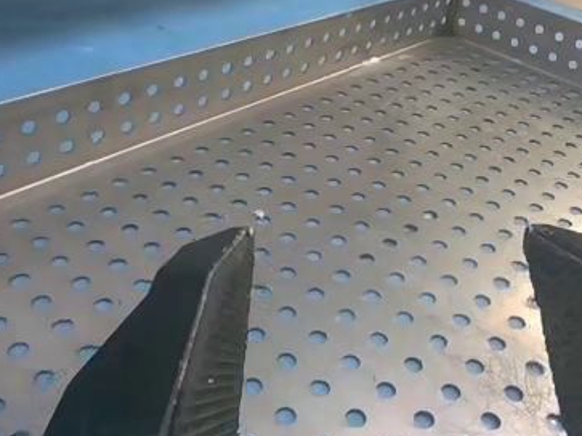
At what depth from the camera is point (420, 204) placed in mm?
276

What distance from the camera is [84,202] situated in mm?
257

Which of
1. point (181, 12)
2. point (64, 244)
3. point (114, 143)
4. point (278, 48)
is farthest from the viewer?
point (181, 12)

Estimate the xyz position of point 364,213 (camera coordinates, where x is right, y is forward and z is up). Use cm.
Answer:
(3.2, 26.7, 0.2)

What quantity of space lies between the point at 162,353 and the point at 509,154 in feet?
0.927

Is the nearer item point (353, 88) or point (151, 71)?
point (151, 71)

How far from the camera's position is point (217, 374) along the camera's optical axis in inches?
3.13

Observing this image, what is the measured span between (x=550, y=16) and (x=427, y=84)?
103mm

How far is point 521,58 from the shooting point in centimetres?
42.2

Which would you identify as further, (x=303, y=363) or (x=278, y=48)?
(x=278, y=48)

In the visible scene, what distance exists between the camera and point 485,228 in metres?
0.265

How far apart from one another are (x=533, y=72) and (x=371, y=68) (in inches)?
4.44

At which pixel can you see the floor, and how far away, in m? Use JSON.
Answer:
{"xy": [454, 286], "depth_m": 0.234}

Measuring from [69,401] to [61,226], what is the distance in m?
0.188

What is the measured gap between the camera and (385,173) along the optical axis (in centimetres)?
29.4

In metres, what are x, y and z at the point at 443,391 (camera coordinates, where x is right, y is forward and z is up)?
(0.048, 0.197, -0.054)

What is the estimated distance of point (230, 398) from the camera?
86 millimetres

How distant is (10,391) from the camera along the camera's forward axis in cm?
18.5
